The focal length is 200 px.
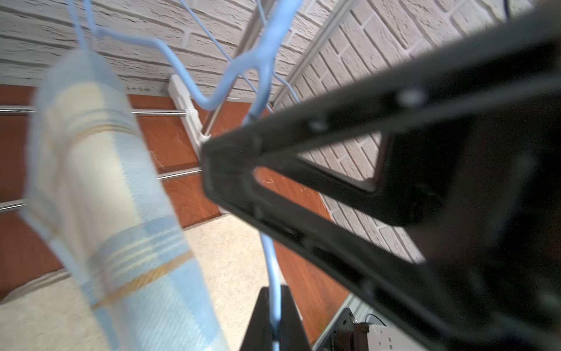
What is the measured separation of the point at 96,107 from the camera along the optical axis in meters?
0.175

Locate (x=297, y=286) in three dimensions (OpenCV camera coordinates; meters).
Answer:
(0.056, 0.256, 0.512)

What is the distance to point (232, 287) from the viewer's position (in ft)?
1.366

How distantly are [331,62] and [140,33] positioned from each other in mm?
550

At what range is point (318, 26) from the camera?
0.633m

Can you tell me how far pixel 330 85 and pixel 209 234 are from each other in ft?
1.973

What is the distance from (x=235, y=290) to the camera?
41.9 cm

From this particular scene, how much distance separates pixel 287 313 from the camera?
0.237 ft

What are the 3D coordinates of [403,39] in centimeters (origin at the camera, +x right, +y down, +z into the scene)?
(34.3, -35.7, 53.1)

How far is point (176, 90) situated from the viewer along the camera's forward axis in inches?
20.87

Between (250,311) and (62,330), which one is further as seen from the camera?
(250,311)

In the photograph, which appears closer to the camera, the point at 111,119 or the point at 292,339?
the point at 292,339

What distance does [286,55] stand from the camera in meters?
0.674

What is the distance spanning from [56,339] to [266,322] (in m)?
0.381

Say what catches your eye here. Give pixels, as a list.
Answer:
- scarf (100, 182)

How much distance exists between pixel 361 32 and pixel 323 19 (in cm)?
12.5

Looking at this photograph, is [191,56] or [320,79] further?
[320,79]

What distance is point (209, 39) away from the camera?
502 millimetres
